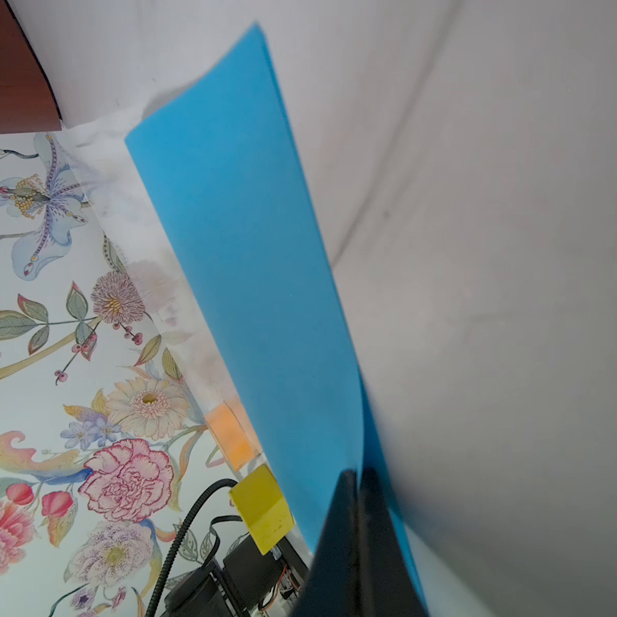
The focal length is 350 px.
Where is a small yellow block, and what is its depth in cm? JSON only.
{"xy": [259, 500], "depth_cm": 23.9}
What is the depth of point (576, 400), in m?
0.04
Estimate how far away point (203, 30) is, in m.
0.06
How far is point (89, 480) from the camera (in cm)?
58.8
